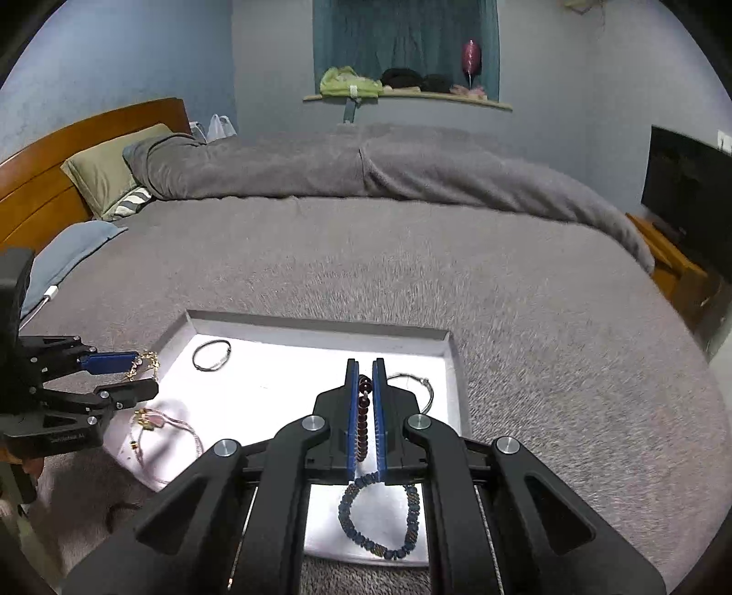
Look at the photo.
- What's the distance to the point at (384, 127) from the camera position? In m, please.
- Roughly 1.058 m.
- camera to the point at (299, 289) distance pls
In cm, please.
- The depth is 36.8 cm.
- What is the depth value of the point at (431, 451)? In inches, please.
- The point at (431, 451) sits about 2.5 in away.
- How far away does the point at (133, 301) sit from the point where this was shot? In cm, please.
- I'd say 37.0 cm.
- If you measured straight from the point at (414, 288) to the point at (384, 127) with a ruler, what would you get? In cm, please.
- Straight line: 101.7 cm.
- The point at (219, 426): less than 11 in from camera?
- Yes.
